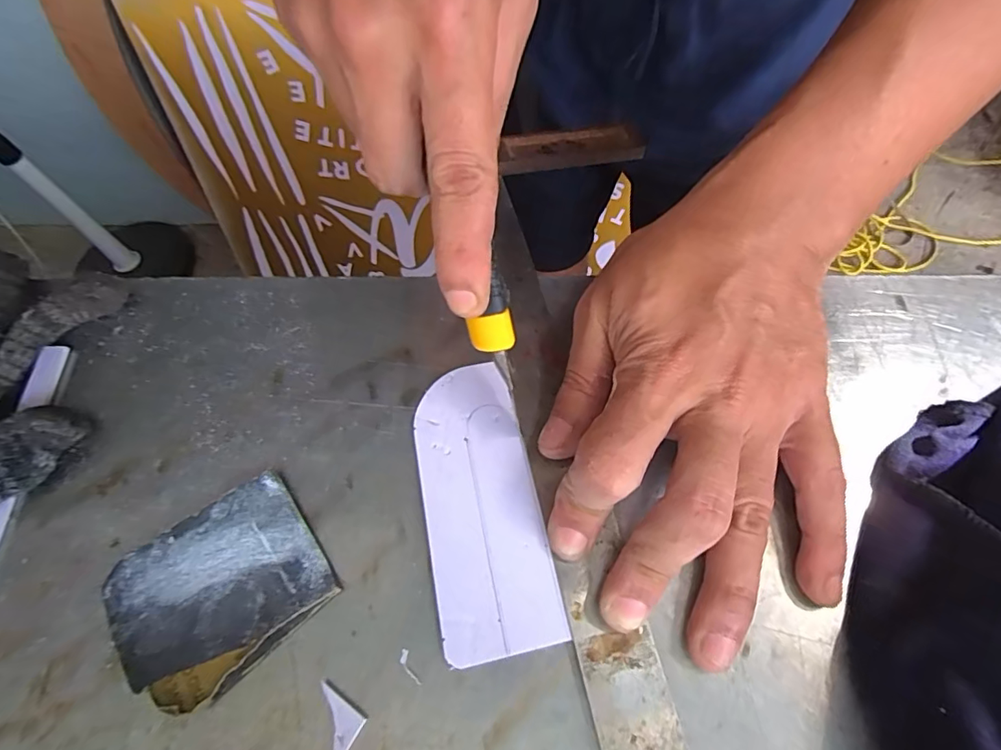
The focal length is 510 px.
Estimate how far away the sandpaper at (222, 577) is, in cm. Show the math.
Opposite edges: (119, 659), (316, 538)
Actual span ≈ 8.4 cm
Span in pixels = sqrt((316 - 119)^2 + (659 - 538)^2) = 231 px
Distance = focal length * actual span / span in pixels = 510 * 8.4 / 231 = 18.5 cm
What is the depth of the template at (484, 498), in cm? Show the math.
Opposite edges: (443, 374), (513, 656)
Actual span ≈ 11.1 cm
Span in pixels = sqrt((513 - 443)^2 + (656 - 374)^2) = 291 px
Distance = focal length * actual span / span in pixels = 510 * 11.1 / 291 = 19.5 cm
